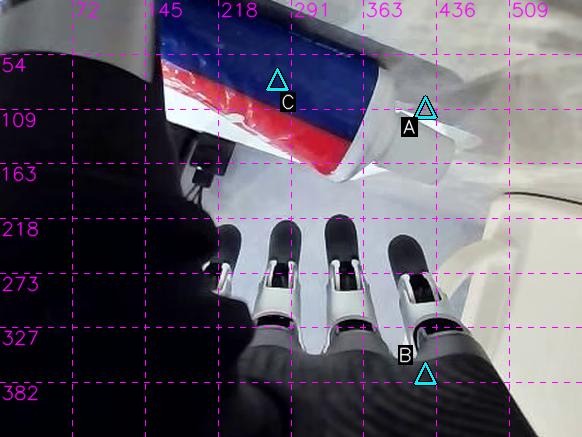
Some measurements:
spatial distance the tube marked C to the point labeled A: 59 mm
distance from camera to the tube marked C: 106 mm
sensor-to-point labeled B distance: 88 mm
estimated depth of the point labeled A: 136 mm
